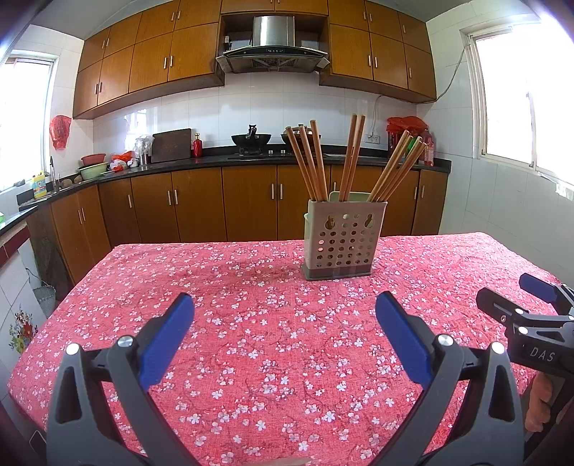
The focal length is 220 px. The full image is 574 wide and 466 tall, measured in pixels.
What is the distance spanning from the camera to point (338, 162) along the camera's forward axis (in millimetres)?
1465

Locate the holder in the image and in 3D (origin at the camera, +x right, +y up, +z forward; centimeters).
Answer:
(343, 240), at (9.5, -1.0, 35.7)

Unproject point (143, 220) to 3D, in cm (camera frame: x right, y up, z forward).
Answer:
(-112.0, 10.9, 147.3)

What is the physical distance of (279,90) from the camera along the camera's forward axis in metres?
1.716

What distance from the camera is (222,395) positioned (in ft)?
0.565

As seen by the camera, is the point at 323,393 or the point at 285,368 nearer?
the point at 323,393

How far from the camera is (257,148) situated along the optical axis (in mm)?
1585

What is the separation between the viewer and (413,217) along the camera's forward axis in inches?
66.33

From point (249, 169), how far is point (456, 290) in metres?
1.362

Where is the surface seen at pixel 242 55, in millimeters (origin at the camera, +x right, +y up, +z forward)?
(-322, 1330, 1212)

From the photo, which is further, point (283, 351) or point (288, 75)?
point (288, 75)

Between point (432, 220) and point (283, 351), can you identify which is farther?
point (432, 220)

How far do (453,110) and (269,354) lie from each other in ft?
7.363

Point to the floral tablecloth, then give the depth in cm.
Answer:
(251, 287), 35.4 cm

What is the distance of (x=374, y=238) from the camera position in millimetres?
361

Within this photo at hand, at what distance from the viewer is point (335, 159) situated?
1.483m

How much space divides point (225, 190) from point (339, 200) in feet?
4.149

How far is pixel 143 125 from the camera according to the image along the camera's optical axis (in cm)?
168.0

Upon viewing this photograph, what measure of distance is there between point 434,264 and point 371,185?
1.255 meters
